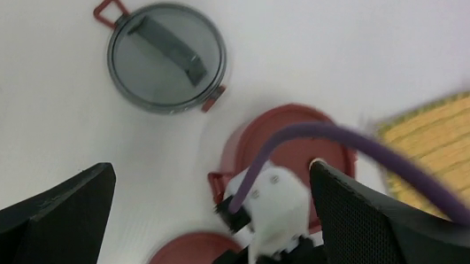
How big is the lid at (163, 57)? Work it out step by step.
Actual size ≈ 14.2 cm
Opposite edges: (108, 51), (225, 64)
Apparent size = √((225 - 108)² + (64 - 51)²) = 118 px
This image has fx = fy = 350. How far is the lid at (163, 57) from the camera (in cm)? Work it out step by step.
Depth = focal length · actual size / apparent size = 350 · 14.2 / 118 = 42.1 cm
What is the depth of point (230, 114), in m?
0.451
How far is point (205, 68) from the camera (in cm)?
40.7
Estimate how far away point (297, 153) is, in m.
0.393
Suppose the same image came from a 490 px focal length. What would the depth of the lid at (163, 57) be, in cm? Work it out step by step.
Depth = focal length · actual size / apparent size = 490 · 14.2 / 118 = 59.0 cm
